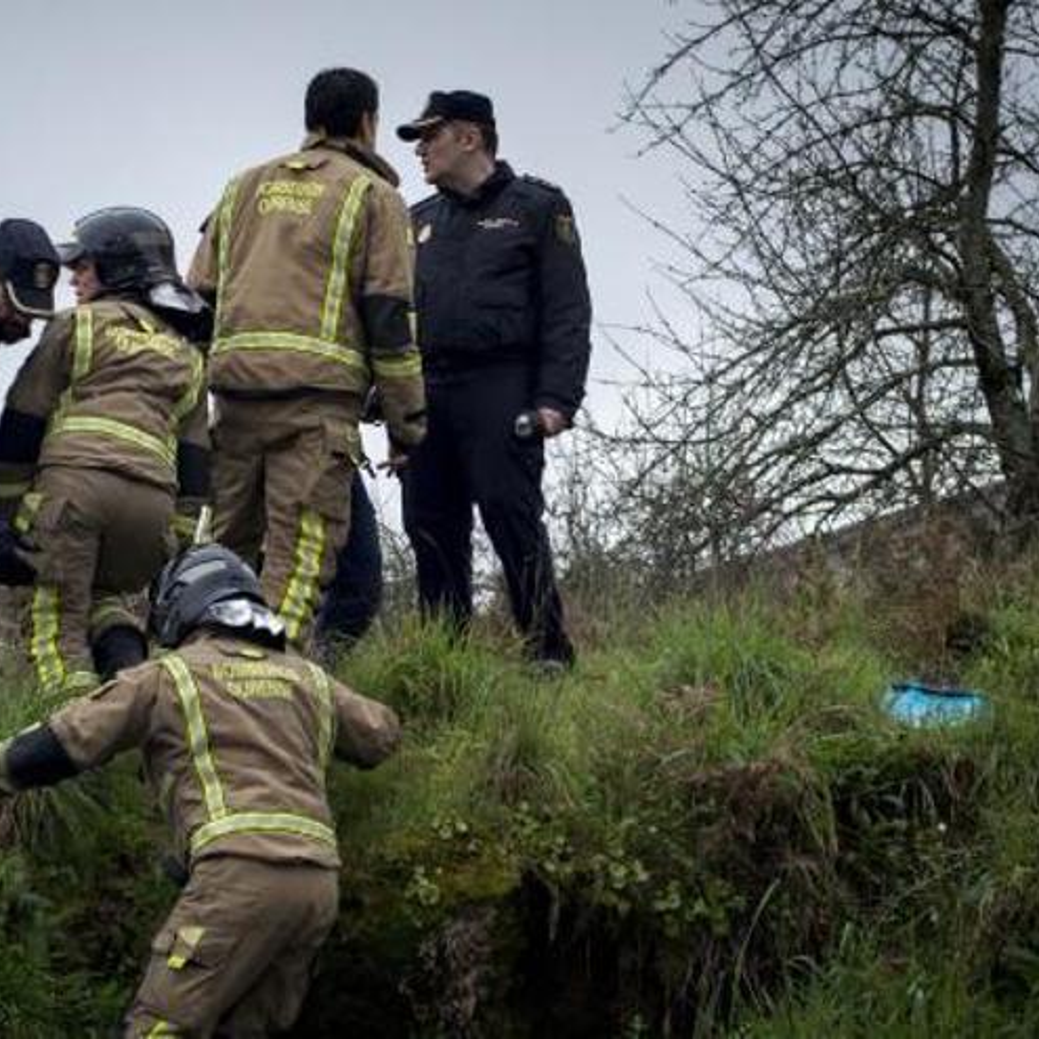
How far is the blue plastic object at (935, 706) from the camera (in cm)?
1006.2
